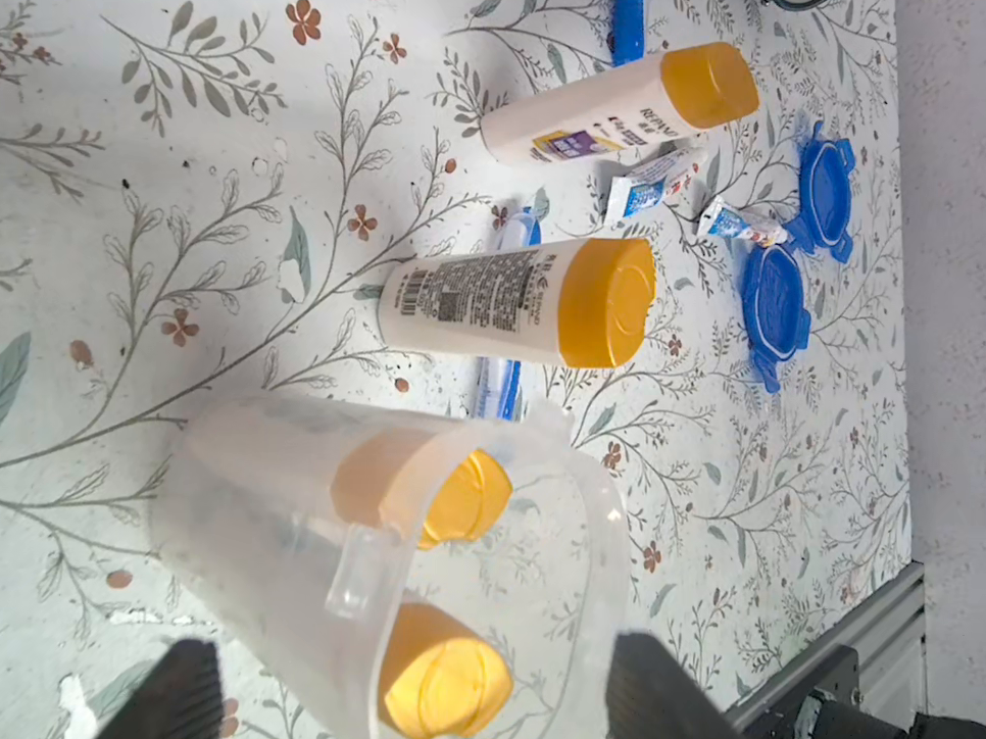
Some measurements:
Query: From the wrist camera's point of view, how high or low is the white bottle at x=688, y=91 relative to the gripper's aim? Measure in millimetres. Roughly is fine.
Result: up 32 millimeters
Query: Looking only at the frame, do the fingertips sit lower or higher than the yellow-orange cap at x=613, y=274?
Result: lower
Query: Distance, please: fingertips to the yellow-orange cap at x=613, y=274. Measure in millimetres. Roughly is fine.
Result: 138 millimeters
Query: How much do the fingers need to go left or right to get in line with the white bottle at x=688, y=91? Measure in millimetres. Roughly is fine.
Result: right 96 millimeters
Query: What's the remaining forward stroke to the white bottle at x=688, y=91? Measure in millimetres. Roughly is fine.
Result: 197 millimeters
